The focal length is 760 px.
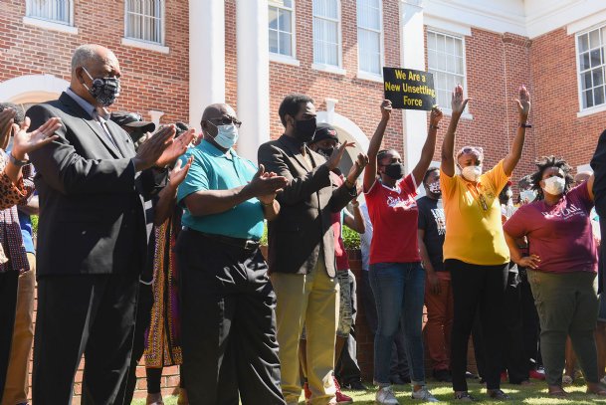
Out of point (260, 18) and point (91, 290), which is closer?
point (91, 290)

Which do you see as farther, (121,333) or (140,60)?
(140,60)

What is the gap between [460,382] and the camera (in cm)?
618

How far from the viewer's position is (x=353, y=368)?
685 centimetres

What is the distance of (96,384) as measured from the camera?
358cm

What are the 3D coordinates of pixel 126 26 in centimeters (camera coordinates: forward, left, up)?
(1379, 318, 318)

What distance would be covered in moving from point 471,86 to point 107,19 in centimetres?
928

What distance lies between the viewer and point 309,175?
4.80 meters

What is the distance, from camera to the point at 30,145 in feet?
11.0

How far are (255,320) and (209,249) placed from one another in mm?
488

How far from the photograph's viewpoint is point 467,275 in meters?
6.24

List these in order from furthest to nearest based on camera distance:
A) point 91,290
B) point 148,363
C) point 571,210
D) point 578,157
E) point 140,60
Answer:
point 578,157
point 140,60
point 571,210
point 148,363
point 91,290

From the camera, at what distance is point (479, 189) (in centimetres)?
650

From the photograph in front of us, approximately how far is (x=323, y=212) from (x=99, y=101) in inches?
74.3

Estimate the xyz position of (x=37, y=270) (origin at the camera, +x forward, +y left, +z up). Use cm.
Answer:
(350, 122, -31)

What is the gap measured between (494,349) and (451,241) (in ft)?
3.12

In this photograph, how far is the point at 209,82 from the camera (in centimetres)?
1354

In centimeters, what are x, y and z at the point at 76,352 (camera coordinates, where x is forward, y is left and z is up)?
(344, 102, -68)

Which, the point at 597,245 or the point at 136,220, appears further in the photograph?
the point at 597,245

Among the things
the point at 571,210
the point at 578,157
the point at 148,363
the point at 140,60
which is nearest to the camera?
the point at 148,363

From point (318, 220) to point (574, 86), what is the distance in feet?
51.7

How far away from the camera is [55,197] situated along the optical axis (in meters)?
3.53

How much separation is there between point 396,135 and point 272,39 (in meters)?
3.61
